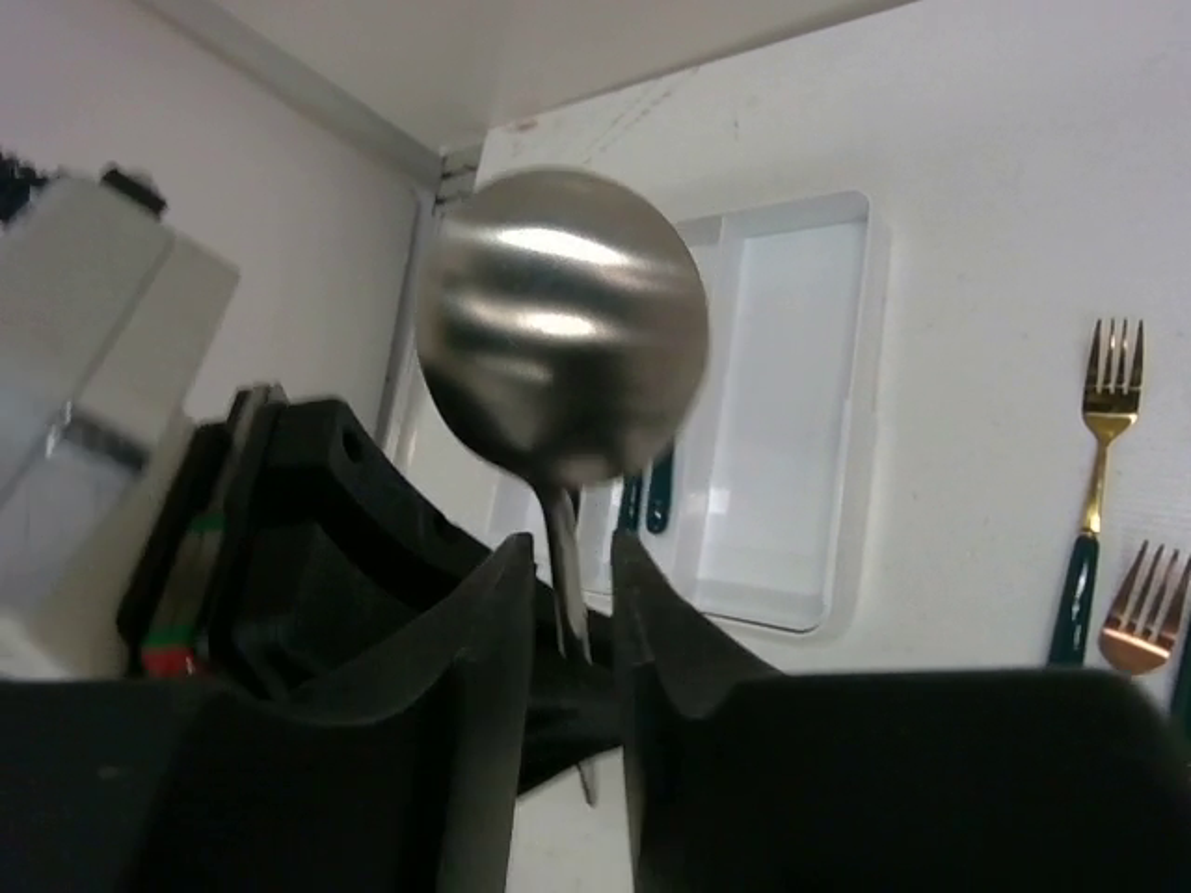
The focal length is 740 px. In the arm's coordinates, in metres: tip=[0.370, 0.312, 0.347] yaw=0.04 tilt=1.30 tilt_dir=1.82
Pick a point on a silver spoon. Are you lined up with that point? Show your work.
Silver spoon: at (564, 298)
Where the gripper would land if lowered vertically: (573, 546)
Gap right in the image ≈ 0.021 m
Gap up in the image ≈ 0.035 m
Image right, in the arm's axes = (cos(yaw), sin(yaw)) = (cos(0.04), sin(0.04)) = (0.999, 0.040)
Image up, in the arm's axes = (-sin(yaw), cos(yaw)) = (-0.040, 0.999)
Move = gap right × image right + gap up × image up = 0.021 × (0.999, 0.040) + 0.035 × (-0.040, 0.999) = (0.020, 0.036) m
Goal = tip + move = (0.370, 0.312) + (0.020, 0.036) = (0.390, 0.348) m
Distance to move = √(0.020² + 0.036²) = 0.041 m
Lined up (within 0.02 m)? 0.041 ≥ 0.02, so no
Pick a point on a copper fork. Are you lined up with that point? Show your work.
Copper fork: at (1143, 624)
Where the gripper would land if lowered vertically: (573, 546)
Gap right in the image ≈ 0.086 m
Gap up in the image ≈ 0.008 m, ignoring height (the point only appears below the landing spot because of the viewpoint)
Image right, in the arm's axes = (cos(yaw), sin(yaw)) = (cos(0.04), sin(0.04)) = (0.999, 0.040)
Image up, in the arm's axes = (-sin(yaw), cos(yaw)) = (-0.040, 0.999)
Move = gap right × image right + gap up × image up = 0.086 × (0.999, 0.040) + 0.008 × (-0.040, 0.999) = (0.086, 0.011) m
Goal = tip + move = (0.370, 0.312) + (0.086, 0.011) = (0.456, 0.323) m
Distance to move = √(0.086² + 0.011²) = 0.087 m
Lined up (within 0.02 m)? 0.087 ≥ 0.02, so no
